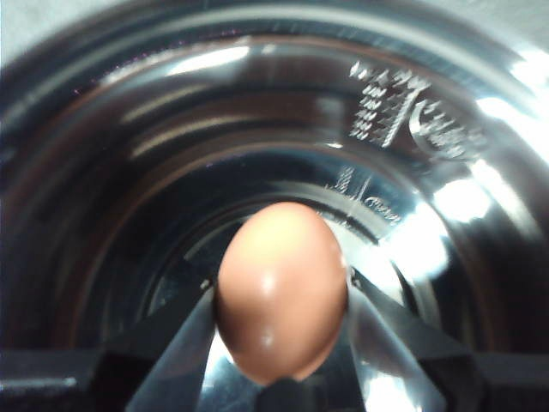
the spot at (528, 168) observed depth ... 5.2 in.
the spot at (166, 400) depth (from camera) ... 3.4 in.
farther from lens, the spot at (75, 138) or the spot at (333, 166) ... The spot at (333, 166).
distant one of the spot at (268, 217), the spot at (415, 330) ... The spot at (268, 217).
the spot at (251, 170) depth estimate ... 7.9 in.
